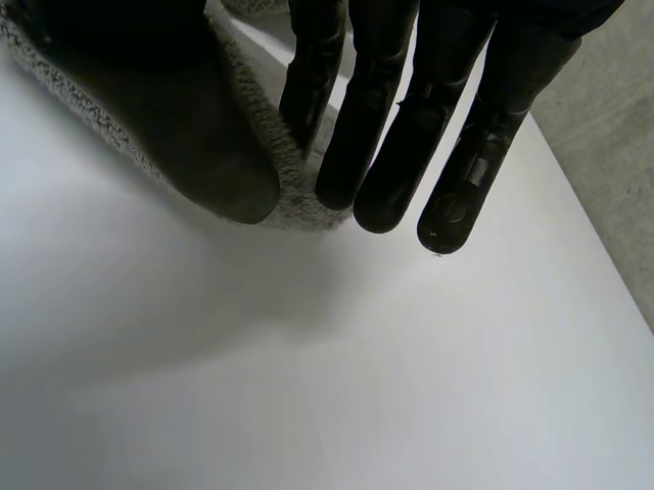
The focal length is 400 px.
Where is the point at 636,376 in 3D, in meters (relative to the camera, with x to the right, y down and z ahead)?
(0.333, 0.144, 0.425)

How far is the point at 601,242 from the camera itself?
0.545 m

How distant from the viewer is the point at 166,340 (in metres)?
0.153

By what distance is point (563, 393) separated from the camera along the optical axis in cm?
32.4

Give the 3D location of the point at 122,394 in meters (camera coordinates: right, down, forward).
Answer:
(-0.070, 0.053, 0.139)

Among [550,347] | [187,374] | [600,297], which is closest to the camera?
[187,374]

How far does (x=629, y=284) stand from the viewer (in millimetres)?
523

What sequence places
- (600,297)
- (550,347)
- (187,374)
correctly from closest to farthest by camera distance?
(187,374)
(550,347)
(600,297)

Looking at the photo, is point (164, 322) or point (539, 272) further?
point (539, 272)

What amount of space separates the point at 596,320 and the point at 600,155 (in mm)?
250

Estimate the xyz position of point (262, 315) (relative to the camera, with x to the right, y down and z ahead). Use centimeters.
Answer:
(-2.7, 3.3, 18.0)

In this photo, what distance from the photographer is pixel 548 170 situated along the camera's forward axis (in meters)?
0.545

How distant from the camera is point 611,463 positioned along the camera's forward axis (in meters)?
0.318

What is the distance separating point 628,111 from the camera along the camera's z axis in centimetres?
52.0

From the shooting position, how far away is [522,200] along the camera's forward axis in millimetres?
453

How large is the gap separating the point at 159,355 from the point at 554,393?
0.306 meters

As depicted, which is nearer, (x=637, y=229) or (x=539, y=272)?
(x=539, y=272)

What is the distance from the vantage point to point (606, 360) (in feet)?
1.309

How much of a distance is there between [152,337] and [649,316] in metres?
0.603

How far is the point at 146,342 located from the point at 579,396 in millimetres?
353

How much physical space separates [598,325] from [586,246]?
0.121m

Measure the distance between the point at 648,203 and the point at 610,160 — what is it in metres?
0.073

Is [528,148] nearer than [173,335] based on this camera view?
No
